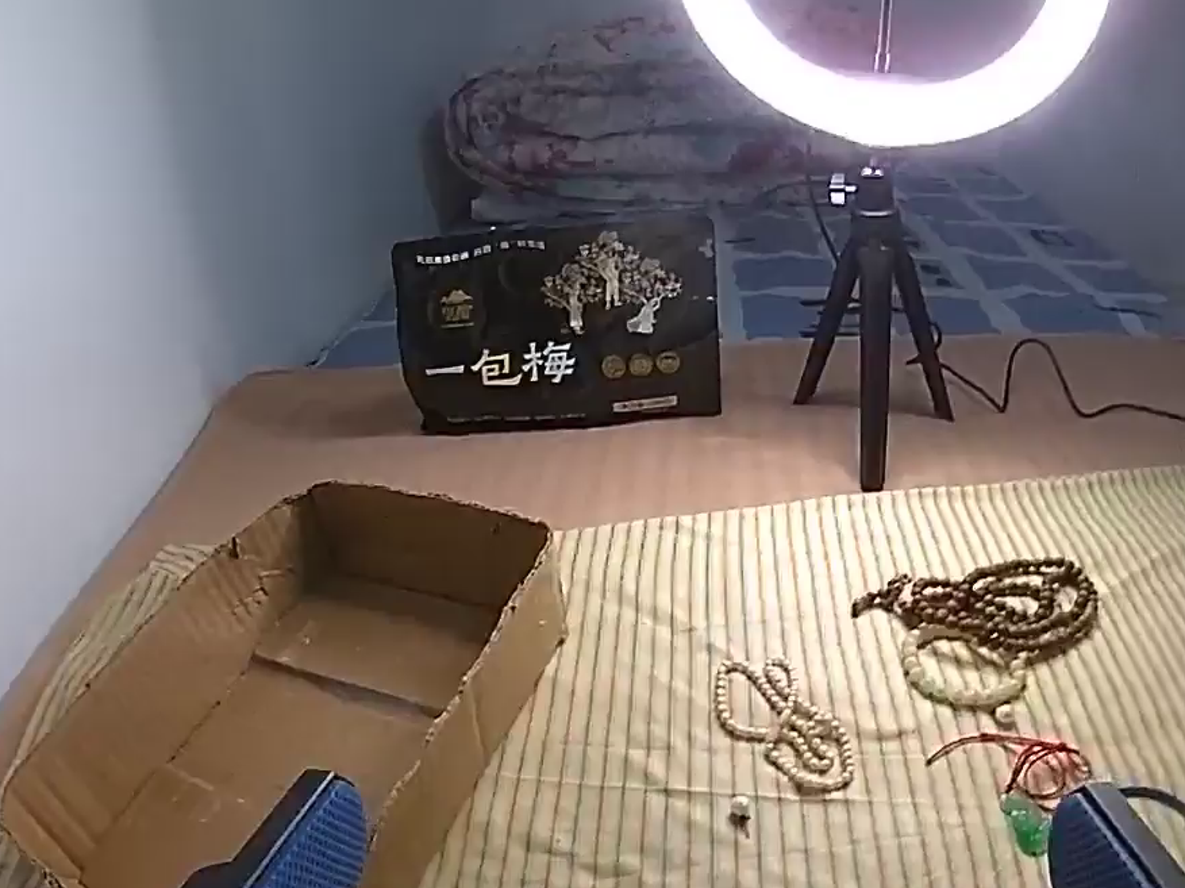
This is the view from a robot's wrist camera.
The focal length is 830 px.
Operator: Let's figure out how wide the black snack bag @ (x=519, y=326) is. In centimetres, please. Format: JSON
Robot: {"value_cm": 14.5}
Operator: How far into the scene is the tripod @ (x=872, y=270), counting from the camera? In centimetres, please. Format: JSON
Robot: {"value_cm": 49.3}
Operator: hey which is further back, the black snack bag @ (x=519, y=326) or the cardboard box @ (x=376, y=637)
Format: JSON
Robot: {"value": "black snack bag"}
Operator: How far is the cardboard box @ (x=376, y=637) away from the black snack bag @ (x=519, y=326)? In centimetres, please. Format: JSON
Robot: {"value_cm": 26.4}
